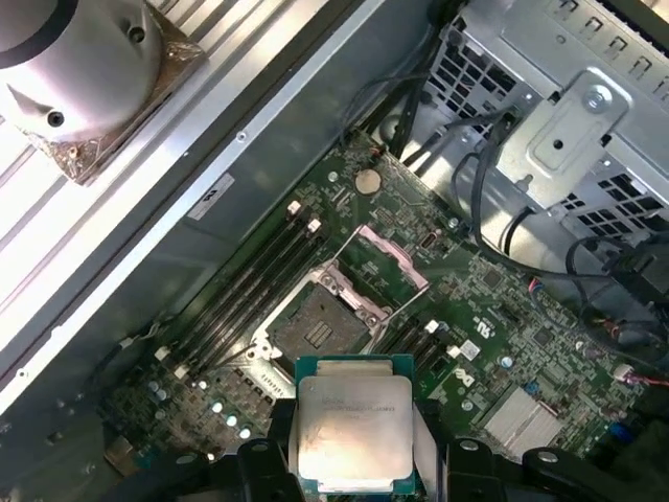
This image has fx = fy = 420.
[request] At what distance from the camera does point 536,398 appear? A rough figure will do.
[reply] 31cm
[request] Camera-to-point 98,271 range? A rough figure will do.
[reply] 18cm
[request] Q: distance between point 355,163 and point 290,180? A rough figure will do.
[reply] 6cm
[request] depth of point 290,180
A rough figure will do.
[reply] 31cm
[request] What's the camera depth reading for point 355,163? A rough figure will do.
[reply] 33cm
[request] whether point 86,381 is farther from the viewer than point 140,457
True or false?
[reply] false
